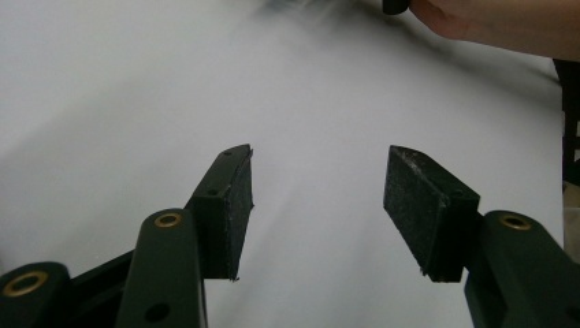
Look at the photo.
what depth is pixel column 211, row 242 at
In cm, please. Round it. Approx. 8 cm
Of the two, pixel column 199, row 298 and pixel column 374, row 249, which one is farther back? Pixel column 374, row 249
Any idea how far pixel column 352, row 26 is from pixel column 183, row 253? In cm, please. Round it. Approx. 28 cm
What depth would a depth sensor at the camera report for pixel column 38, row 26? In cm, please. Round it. Approx. 20 cm
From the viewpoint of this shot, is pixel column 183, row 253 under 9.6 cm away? Yes
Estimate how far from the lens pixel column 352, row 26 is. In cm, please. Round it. Approx. 28 cm
